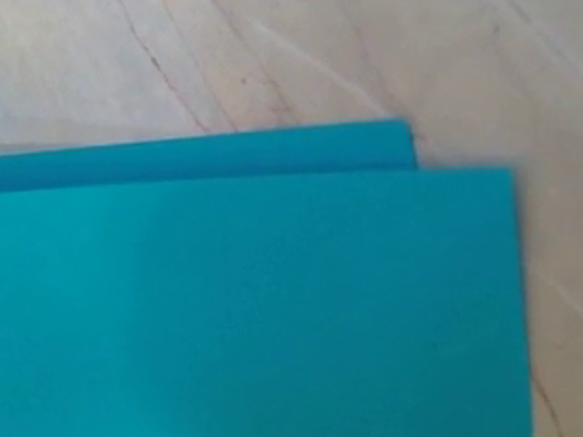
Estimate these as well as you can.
- What's the z-distance of the surface at <111, 115> from the camera (cm)? Leave out the unit.
= 8.3
- What's the z-distance of the surface at <187, 201> from the camera (cm)? Leave out the unit.
= 7.7
- What's the z-distance of the surface at <272, 190> from the camera (cm)? Leave out the unit.
= 7.1
- What's the z-distance of the surface at <47, 211> from the camera (cm)? Leave out the unit.
= 9.0
- What's the z-distance of the surface at <183, 166> from the camera (cm)? Leave out the unit.
= 7.9
- What's the z-distance of the surface at <421, 364> from the camera (cm)? Leave out the unit.
= 7.0
- From the camera, how far is the surface at <229, 43> (cm)? Leave out the unit.
= 7.0
